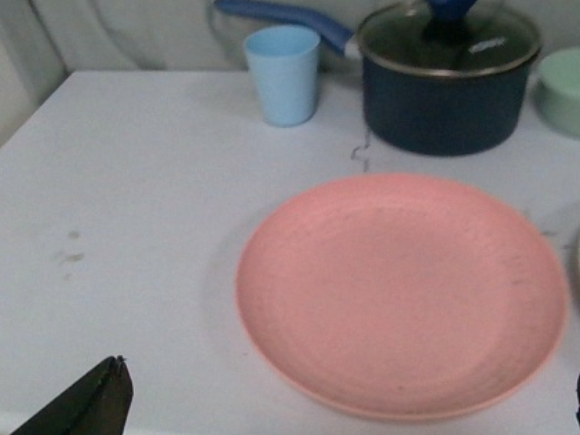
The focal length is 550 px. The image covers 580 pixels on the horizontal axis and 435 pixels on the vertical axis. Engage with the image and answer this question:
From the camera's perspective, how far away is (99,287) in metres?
0.446

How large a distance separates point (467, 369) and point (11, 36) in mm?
600

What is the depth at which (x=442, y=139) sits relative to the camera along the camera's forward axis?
0.528 m

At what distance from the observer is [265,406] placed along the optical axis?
1.150ft

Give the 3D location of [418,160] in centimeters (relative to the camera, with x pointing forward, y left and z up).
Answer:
(54.4, -12.6, 5.6)

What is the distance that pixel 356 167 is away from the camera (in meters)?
0.544

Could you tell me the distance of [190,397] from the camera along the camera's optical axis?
0.360 m

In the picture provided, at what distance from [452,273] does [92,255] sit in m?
0.301

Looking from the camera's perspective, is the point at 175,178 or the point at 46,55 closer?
the point at 175,178

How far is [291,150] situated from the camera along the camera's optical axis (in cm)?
57.1

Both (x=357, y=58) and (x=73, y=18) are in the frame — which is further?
(x=73, y=18)

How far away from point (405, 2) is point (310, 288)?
0.348 metres

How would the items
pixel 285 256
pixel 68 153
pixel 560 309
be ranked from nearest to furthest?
pixel 560 309, pixel 285 256, pixel 68 153

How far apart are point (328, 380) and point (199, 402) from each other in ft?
0.284

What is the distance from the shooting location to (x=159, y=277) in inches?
17.69

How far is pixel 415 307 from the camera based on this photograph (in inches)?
15.72

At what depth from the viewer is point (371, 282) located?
420 mm

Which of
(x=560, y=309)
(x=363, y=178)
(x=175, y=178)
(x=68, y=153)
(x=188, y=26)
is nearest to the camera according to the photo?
(x=560, y=309)

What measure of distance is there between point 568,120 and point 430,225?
0.670 feet

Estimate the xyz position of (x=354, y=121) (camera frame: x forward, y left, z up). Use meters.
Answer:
(0.604, -0.070, 0.104)

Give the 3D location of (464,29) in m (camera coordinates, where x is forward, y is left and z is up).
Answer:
(0.528, -0.166, 0.178)

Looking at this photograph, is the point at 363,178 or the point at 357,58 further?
the point at 357,58

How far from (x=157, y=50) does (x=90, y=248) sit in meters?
0.319
